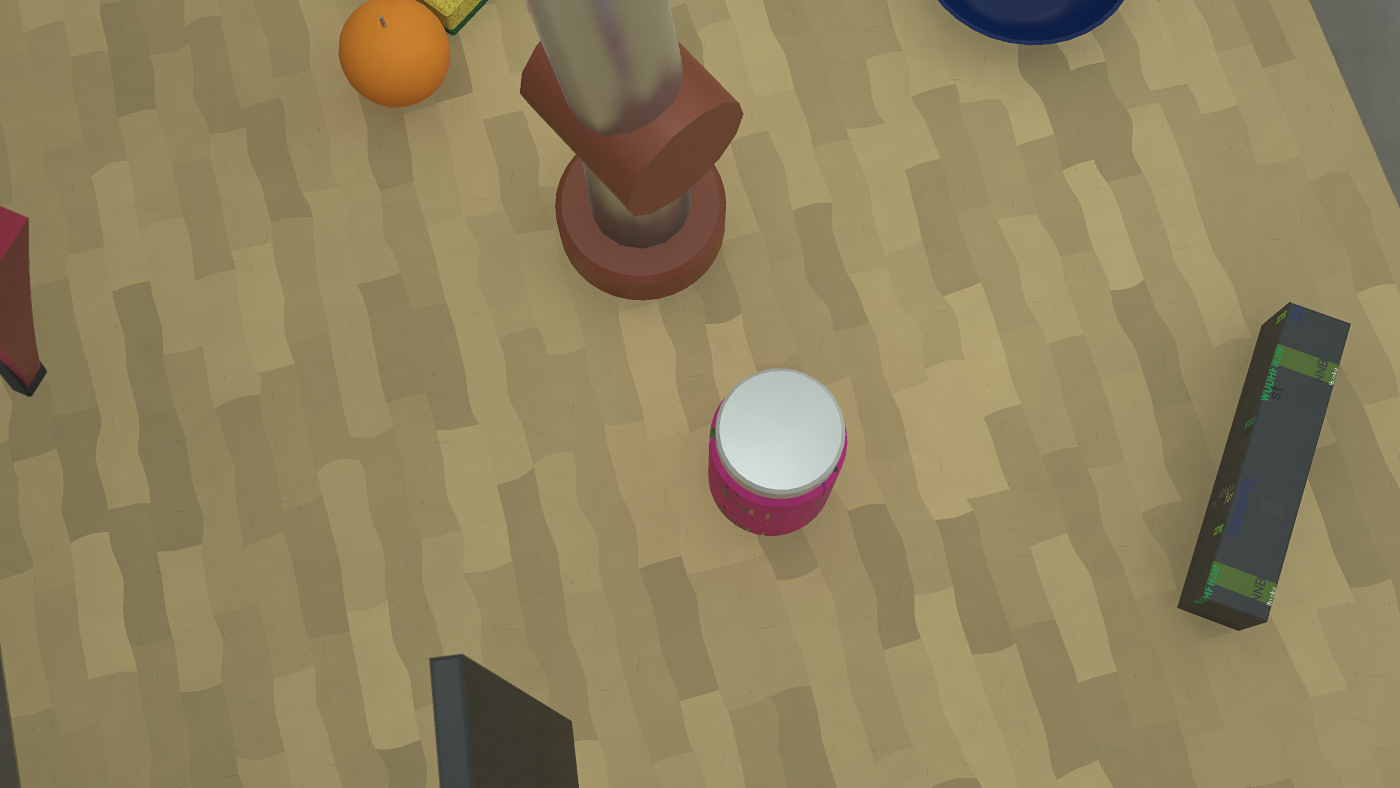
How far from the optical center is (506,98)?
898mm

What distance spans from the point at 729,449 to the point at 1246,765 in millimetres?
340

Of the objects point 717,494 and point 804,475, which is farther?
point 717,494

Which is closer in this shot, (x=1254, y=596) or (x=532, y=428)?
(x=1254, y=596)

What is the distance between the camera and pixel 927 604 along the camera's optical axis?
0.815 m

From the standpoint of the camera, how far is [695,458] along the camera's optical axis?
837 mm

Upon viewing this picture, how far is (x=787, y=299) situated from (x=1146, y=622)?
27.5 cm

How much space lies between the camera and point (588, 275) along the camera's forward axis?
84.7cm

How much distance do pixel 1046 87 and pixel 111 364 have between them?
23.21 inches

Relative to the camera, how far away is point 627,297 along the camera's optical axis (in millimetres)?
855

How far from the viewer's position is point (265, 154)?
88.7 cm

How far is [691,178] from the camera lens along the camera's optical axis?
2.432 ft

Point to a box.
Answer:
(1264, 468)

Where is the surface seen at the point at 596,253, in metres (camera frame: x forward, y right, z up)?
(0.833, -0.060, 0.081)

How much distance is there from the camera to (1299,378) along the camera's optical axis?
2.642ft

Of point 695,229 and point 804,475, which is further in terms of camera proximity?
point 695,229

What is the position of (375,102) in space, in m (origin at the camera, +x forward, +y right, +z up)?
(0.871, -0.195, 0.175)

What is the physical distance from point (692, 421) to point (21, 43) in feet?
1.595
